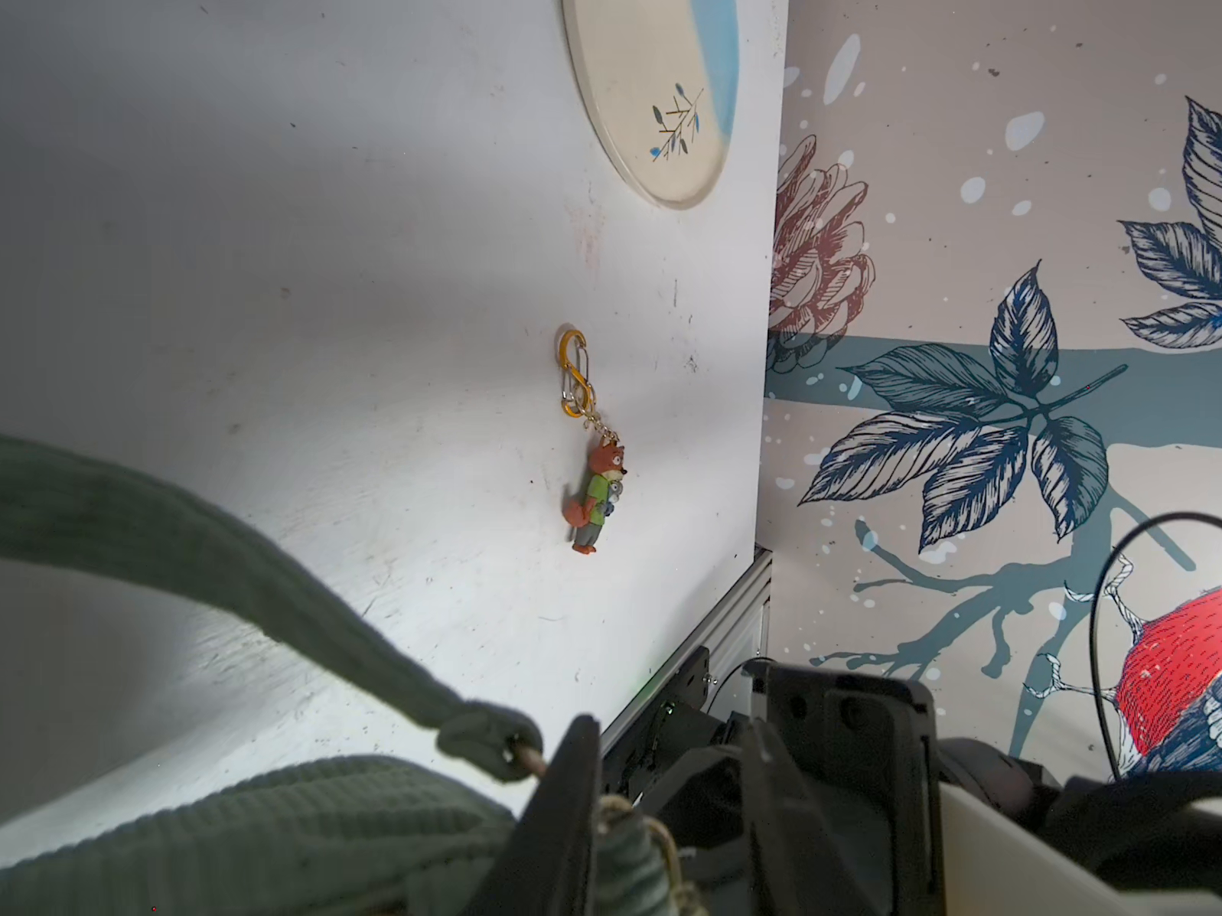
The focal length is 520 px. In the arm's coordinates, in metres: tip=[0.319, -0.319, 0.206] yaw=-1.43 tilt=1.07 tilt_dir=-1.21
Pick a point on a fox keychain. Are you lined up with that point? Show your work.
Fox keychain: at (586, 511)
Where the gripper would land if lowered vertically: (214, 524)
Error right in the image ≈ 0.186 m
Error up in the image ≈ -0.060 m (measured parallel to the ground, though from here the point appears above the landing spot)
Image right, in the arm's axes = (cos(yaw), sin(yaw)) = (cos(-1.43), sin(-1.43)) = (0.140, -0.990)
Image up, in the arm's axes = (-sin(yaw), cos(yaw)) = (0.990, 0.140)
Move = error right * image right + error up * image up = 0.186 * (0.140, -0.990) + (-0.060) * (0.990, 0.140) = (-0.033, -0.193) m
Goal = tip + move = (0.319, -0.319) + (-0.033, -0.193) = (0.286, -0.512) m
Distance to move = sqrt((-0.033)^2 + (-0.193)^2) = 0.196 m
Lined up (within 0.02 m)? 0.196 >= 0.02, so no
